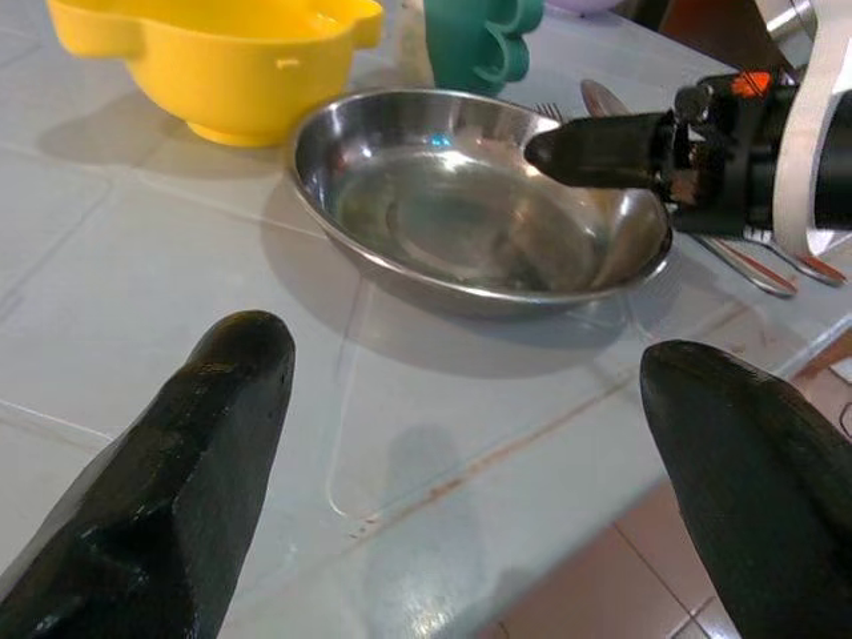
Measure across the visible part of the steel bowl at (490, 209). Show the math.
True size ≈ 15.4 cm
Opposite edges: (290, 167), (669, 248)
Size in pixels = sqrt((669 - 290)^2 + (248 - 167)^2) = 388 px
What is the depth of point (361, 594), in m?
0.136
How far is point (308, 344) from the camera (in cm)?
19.0
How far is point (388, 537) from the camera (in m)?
0.148
